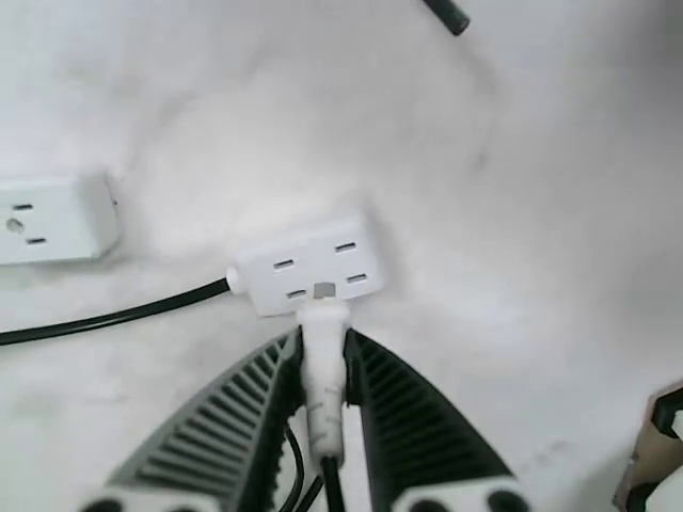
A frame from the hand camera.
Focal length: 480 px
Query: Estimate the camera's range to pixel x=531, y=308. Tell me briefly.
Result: 0.191 meters.
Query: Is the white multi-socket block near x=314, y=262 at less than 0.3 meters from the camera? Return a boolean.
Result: true
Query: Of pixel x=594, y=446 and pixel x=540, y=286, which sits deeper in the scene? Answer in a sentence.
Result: It's pixel x=594, y=446.
